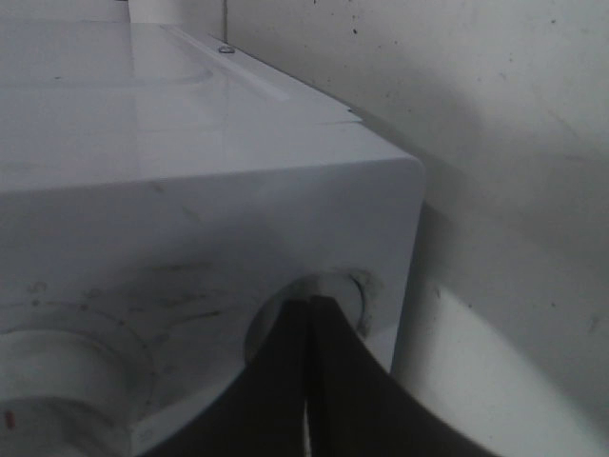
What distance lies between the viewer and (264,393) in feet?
0.247

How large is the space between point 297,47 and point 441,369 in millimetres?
158

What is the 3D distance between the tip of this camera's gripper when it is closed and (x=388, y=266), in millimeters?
28

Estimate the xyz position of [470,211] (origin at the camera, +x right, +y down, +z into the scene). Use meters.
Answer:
(0.045, 0.001, 0.130)

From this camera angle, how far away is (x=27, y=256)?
0.086m

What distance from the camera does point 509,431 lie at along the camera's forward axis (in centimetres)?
12.4

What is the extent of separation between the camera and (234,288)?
0.107 metres

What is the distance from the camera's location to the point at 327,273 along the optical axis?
0.116 m

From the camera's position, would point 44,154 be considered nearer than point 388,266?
Yes

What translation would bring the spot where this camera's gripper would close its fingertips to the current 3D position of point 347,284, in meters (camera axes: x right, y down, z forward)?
(0.011, -0.012, 0.000)

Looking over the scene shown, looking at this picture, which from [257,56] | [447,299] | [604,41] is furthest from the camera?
[257,56]

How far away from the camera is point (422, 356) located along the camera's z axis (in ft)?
0.512

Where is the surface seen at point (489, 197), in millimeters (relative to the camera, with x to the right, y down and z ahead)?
(48, -3, 123)

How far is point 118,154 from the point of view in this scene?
0.326 feet

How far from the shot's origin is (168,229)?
0.095 metres

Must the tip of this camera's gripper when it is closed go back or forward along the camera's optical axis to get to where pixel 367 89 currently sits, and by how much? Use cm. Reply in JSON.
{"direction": "forward", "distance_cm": 5.4}

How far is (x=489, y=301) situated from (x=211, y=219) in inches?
3.03

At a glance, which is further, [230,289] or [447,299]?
[447,299]

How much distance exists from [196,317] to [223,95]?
8.1 centimetres

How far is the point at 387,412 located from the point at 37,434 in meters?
0.061

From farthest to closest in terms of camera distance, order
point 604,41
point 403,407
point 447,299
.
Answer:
point 447,299 > point 604,41 > point 403,407

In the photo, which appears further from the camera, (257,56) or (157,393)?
(257,56)

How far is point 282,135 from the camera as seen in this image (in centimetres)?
12.2

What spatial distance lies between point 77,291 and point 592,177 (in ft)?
0.343

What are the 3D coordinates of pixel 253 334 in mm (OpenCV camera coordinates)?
(-12, 30, 114)

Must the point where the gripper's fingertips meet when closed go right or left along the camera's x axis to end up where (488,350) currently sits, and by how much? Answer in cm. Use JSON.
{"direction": "right", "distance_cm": 4.9}

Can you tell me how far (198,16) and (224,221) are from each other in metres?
0.334
